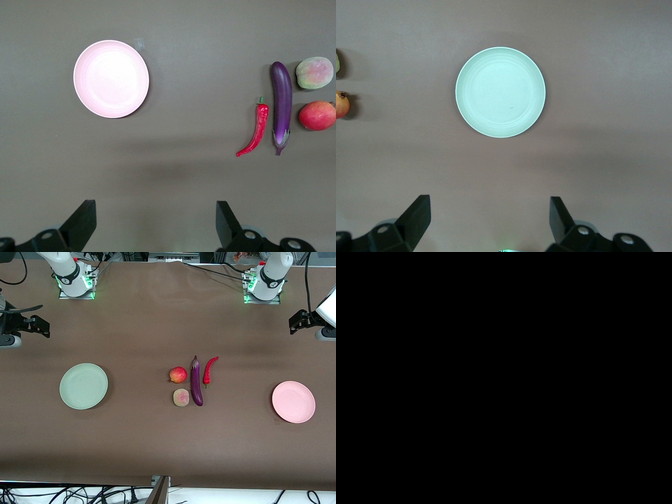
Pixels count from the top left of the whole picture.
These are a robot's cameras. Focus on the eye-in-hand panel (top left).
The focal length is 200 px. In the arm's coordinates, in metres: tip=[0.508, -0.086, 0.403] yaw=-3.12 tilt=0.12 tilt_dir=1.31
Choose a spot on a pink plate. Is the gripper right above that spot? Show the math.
Pink plate: pixel (111, 79)
Going straight down, the gripper lands at: (170, 120)
Offset right in the image ≈ -0.157 m
Offset up in the image ≈ 0.113 m
Image right, in the arm's axes = (cos(yaw), sin(yaw)) = (cos(-3.12), sin(-3.12)) = (-1.000, -0.022)
Image up, in the arm's axes = (-sin(yaw), cos(yaw)) = (0.022, -1.000)
Move = offset right × image right + offset up × image up = -0.157 × (-1.000, -0.022) + 0.113 × (0.022, -1.000) = (0.159, -0.110) m
Target = tip + move = (0.508, -0.086) + (0.159, -0.110) = (0.667, -0.196) m
Length of the move = √(0.159² + (-0.110)²) = 0.193 m
Lined up (within 0.02 m)? 0.193 ≥ 0.02, so no
